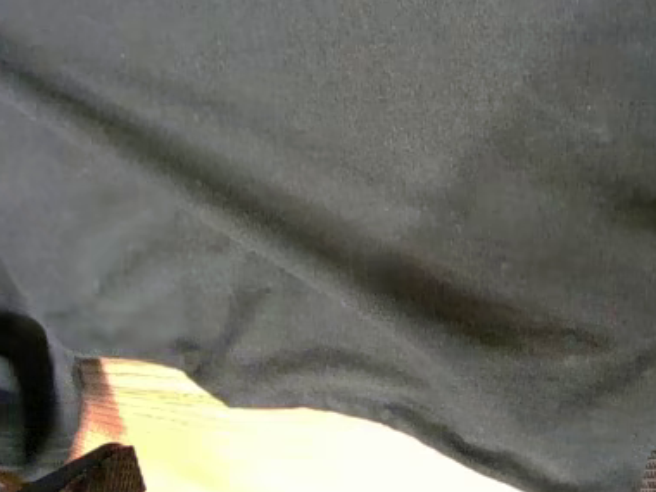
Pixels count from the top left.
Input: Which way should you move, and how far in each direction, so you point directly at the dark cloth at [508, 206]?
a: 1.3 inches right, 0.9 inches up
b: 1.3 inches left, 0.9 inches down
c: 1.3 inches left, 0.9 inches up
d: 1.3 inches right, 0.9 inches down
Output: a: 1.3 inches right, 0.9 inches up
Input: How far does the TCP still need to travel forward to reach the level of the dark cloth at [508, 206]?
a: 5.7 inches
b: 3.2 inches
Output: b: 3.2 inches
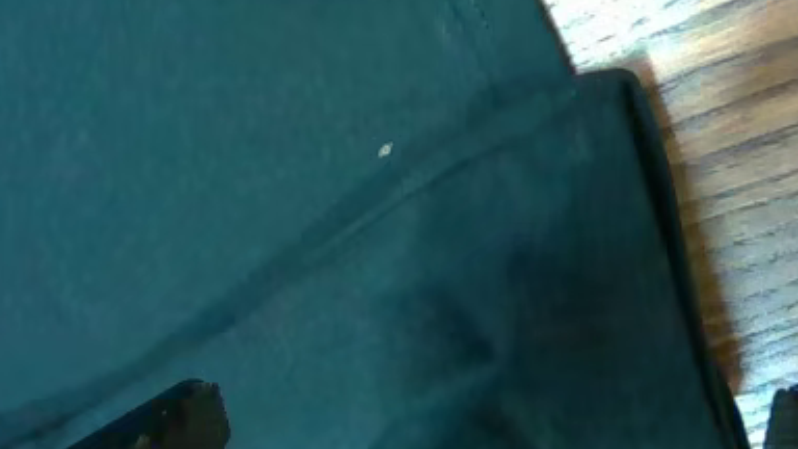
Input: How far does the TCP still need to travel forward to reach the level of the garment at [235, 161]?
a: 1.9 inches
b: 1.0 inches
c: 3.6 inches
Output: c: 3.6 inches
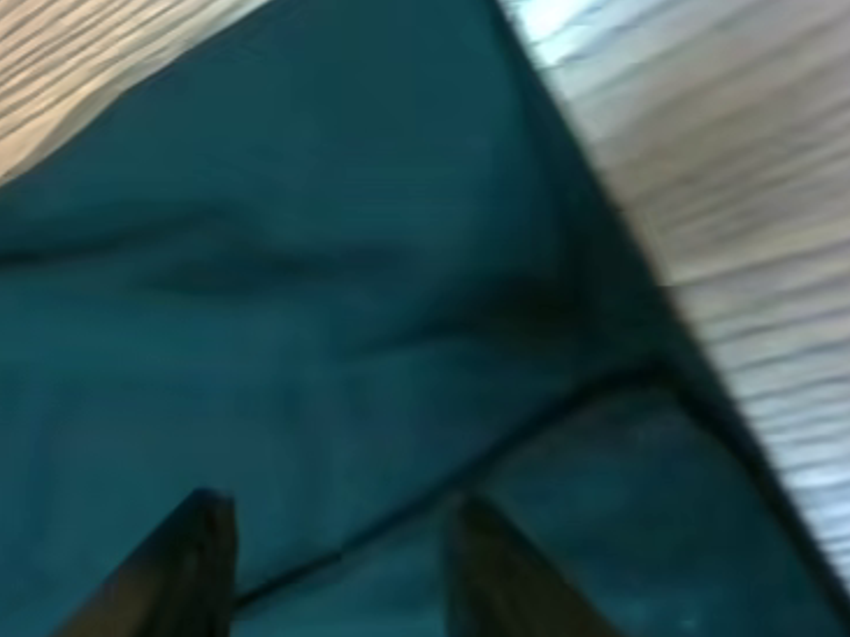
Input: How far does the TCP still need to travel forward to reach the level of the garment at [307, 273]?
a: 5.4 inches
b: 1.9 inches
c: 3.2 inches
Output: a: 5.4 inches
